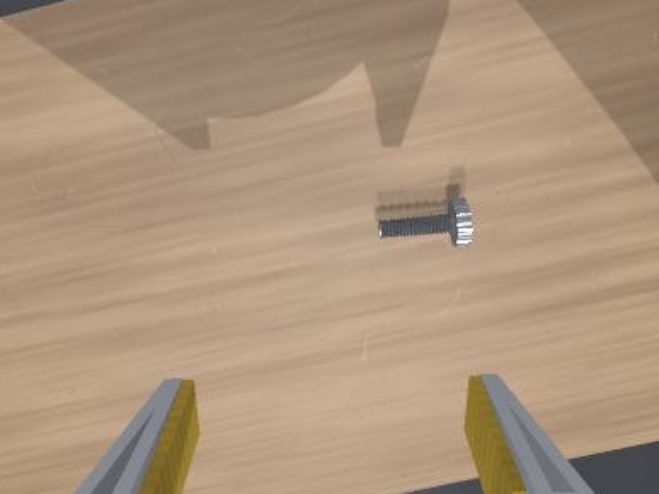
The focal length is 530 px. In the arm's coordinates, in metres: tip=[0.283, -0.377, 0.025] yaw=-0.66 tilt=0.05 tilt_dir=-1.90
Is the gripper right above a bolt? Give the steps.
Bolt: at (436, 224)
Spot straight below the gripper: (327, 209)
Offset right in the picture ~ 0.033 m
Offset up in the picture ~ -0.001 m
Picture right, in the arm's axes = (cos(yaw), sin(yaw)) = (cos(-0.66), sin(-0.66)) = (0.790, -0.613)
Picture up, in the arm's axes = (-sin(yaw), cos(yaw)) = (0.613, 0.790)
Move = offset right * picture right + offset up * picture up = 0.033 * (0.790, -0.613) + (-0.001) * (0.613, 0.790) = (0.025, -0.021) m
New position = tip + move = (0.283, -0.377) + (0.025, -0.021) = (0.308, -0.398) m
Distance to move = sqrt(0.025**2 + (-0.021)**2) = 0.033 m
Lined up (within 0.02 m)? 0.033 >= 0.02, so no
